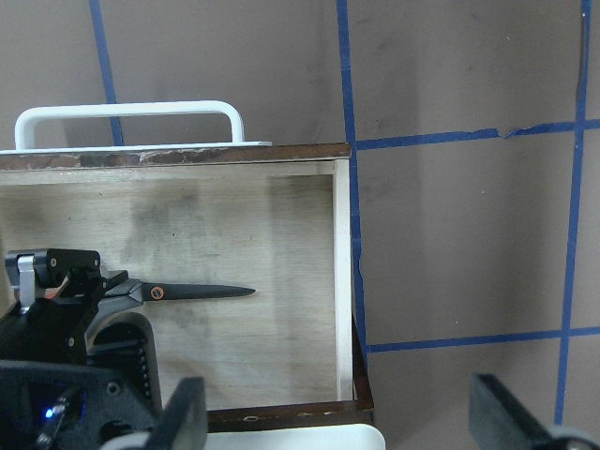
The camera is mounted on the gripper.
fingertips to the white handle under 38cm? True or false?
true

